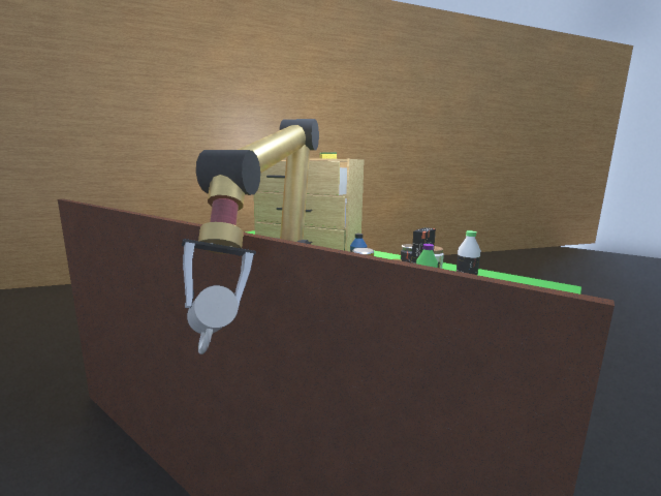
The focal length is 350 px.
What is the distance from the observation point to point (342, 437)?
0.635 m

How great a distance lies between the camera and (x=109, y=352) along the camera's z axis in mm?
1263

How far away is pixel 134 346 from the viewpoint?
1.121m

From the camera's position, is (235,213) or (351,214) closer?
(235,213)

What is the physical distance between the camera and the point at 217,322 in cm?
54.3

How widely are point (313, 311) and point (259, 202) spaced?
101.1 cm

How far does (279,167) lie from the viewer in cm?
139.0

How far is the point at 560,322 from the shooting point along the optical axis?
0.396 meters

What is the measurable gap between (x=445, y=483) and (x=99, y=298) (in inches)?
48.38

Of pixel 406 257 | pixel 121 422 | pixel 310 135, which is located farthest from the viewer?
pixel 121 422

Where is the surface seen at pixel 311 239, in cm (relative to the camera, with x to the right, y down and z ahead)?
(-8.1, -3.7, 147.3)

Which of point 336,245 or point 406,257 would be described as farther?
point 336,245

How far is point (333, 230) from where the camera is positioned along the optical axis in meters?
1.425

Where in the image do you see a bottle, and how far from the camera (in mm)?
[469,255], 1097 mm

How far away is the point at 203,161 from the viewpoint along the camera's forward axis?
2.142 ft

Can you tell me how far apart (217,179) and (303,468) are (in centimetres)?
60.8

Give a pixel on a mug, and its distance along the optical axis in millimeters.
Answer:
(212, 313), 544 millimeters

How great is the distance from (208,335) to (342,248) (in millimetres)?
920

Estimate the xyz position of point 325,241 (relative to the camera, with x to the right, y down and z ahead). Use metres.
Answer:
(-0.019, -0.028, 1.448)
